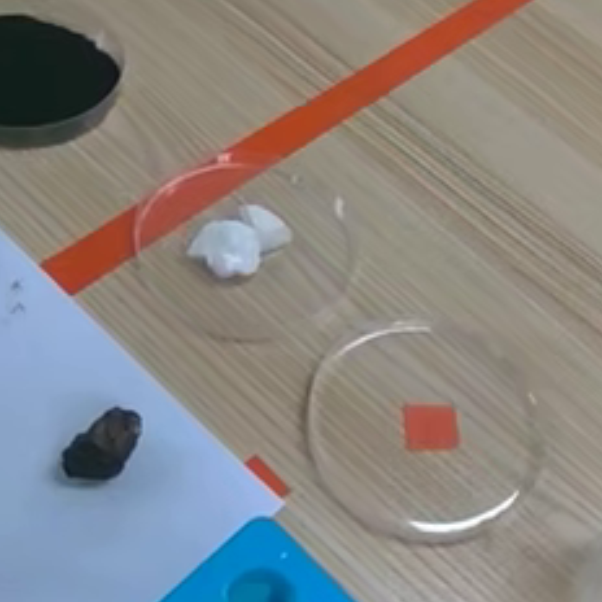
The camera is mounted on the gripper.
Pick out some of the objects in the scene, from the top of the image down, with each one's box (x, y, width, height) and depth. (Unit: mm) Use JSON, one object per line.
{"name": "clear petri dish", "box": [132, 156, 226, 187], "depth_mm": 421}
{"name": "white cotton ball", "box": [239, 205, 54, 49], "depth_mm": 424}
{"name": "white cotton ball", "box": [187, 221, 75, 59], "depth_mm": 408}
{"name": "clear petri dish", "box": [306, 319, 239, 226], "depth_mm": 391}

